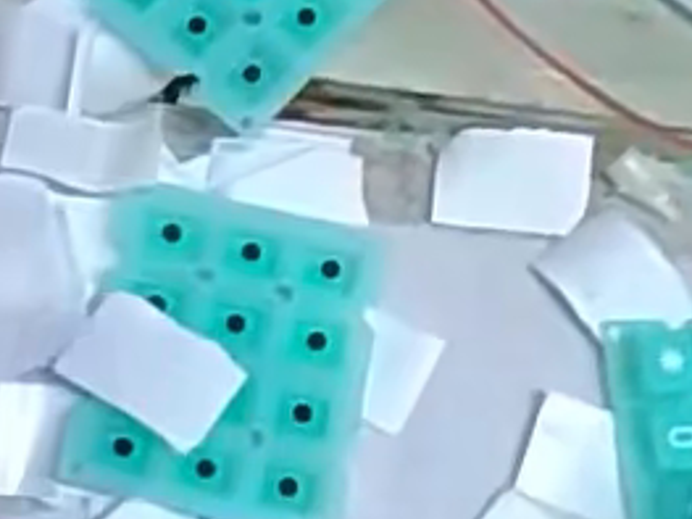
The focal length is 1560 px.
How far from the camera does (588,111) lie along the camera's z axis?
309mm

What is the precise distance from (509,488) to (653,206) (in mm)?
64

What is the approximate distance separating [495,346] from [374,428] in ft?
0.096

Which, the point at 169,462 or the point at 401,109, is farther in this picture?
the point at 401,109

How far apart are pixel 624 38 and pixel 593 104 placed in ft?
0.055

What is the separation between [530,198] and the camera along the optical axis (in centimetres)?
30.9

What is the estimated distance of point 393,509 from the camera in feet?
0.922

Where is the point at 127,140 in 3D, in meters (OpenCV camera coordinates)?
(-0.043, -0.023, 0.303)

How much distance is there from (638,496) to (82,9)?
13.9 cm

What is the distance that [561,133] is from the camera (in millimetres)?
310

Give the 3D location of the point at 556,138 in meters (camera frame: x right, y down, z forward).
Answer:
(0.041, -0.023, 0.310)

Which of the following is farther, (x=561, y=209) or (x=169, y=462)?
(x=561, y=209)

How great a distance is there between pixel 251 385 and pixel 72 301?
0.036 metres

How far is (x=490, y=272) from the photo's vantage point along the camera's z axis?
30.4 centimetres

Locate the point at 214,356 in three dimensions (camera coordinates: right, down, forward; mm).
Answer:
(-24, 18, 280)

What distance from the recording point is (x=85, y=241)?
29.0 cm

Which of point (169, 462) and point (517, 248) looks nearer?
point (169, 462)

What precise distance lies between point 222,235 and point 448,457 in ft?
0.192

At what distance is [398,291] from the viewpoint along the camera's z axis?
0.296 metres

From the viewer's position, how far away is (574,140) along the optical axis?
30.9 cm

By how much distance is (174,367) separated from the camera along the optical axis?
0.277 meters
